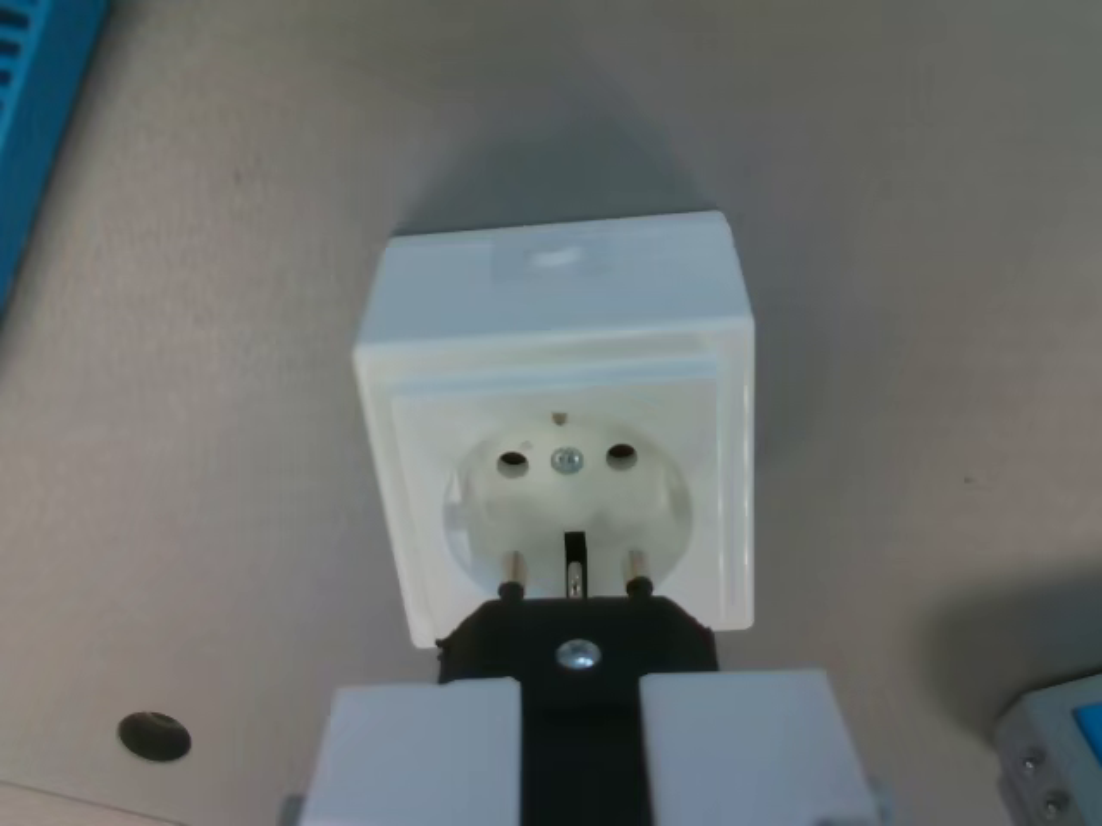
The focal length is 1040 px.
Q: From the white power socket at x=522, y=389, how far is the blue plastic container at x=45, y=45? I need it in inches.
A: around 3.5 inches
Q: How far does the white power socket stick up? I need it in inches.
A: around 2.0 inches
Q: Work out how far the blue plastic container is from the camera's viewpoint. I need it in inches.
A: around 6.2 inches
